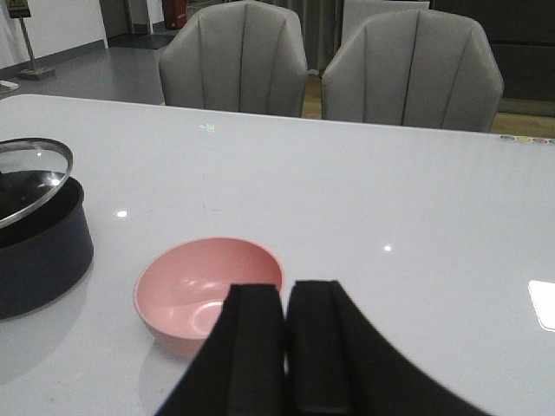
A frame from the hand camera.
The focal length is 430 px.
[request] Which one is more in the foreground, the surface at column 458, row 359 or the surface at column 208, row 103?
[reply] surface at column 458, row 359
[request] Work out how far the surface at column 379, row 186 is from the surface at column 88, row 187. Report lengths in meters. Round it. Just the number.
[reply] 0.4
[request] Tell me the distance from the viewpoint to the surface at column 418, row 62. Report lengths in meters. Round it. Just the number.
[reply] 1.2
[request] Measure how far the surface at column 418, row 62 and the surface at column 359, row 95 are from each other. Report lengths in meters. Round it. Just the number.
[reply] 0.2
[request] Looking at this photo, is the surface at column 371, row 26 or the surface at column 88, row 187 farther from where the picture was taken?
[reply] surface at column 371, row 26
